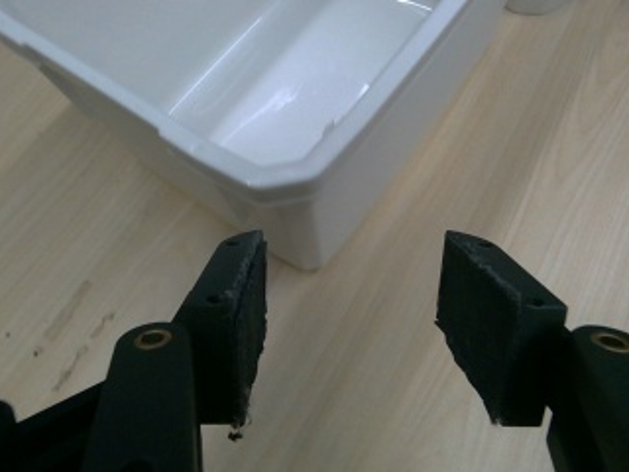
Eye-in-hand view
Question: how far between the point at (523, 246) and the point at (565, 50)
Use centimeters. A rough figure will do. Don't use digits.
Answer: Fifteen centimetres

Question: how far between the point at (350, 455) and the point at (433, 351)
Use centimeters. A rough figure will do. Don't use digits.
Answer: Seven centimetres

Question: how far between the point at (376, 142) and the point at (598, 209)
Use centimeters. A rough figure will do. Don't use digits.
Answer: Sixteen centimetres

Question: Which lies at the greater depth: the point at (565, 50) or the point at (598, 209)?
Answer: The point at (565, 50)

Question: Depth of the point at (523, 246) from the viewer? Use centimeters. A rough figure will do. Don't use digits.
Answer: Twenty-five centimetres

